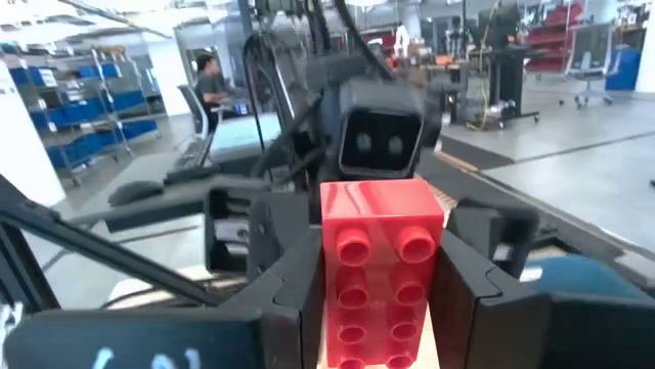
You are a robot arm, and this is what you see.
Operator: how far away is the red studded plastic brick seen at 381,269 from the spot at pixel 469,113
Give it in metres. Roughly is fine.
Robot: around 4.7 m
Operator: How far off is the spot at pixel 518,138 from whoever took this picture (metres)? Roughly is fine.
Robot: around 3.6 m
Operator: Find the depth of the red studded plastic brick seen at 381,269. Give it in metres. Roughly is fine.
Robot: around 0.1 m
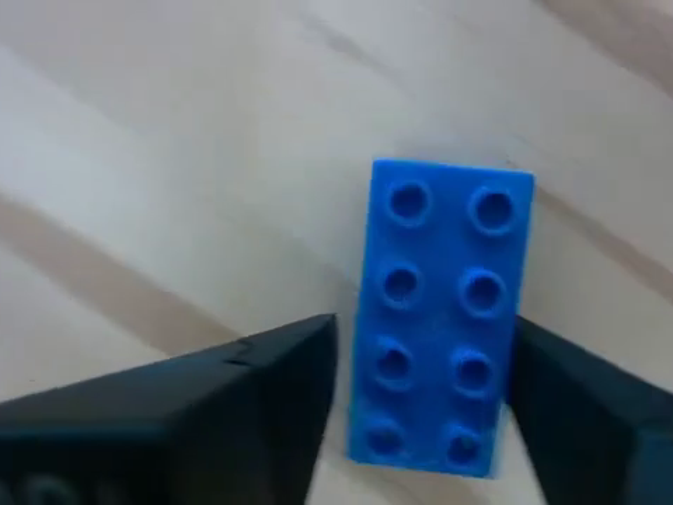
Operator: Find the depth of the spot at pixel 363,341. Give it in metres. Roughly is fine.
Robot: around 0.1 m
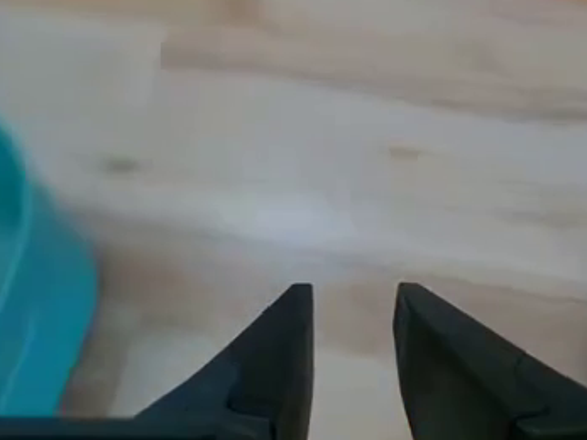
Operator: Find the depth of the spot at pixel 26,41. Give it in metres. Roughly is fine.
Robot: around 0.3 m
